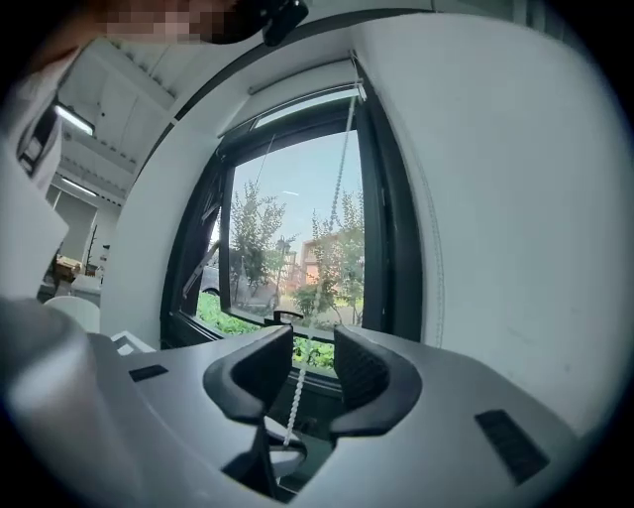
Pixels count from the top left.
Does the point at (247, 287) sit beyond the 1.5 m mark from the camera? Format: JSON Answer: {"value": false}
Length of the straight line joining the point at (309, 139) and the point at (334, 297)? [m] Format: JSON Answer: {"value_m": 0.618}
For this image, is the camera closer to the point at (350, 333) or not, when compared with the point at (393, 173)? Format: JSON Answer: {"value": true}
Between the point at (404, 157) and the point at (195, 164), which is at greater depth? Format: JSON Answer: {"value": "point at (195, 164)"}
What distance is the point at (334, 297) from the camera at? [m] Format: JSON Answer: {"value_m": 0.472}
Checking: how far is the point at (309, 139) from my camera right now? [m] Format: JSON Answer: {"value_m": 0.528}
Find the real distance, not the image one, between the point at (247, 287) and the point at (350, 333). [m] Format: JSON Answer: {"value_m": 0.626}
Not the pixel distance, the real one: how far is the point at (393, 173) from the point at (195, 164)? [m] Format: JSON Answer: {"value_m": 0.824}
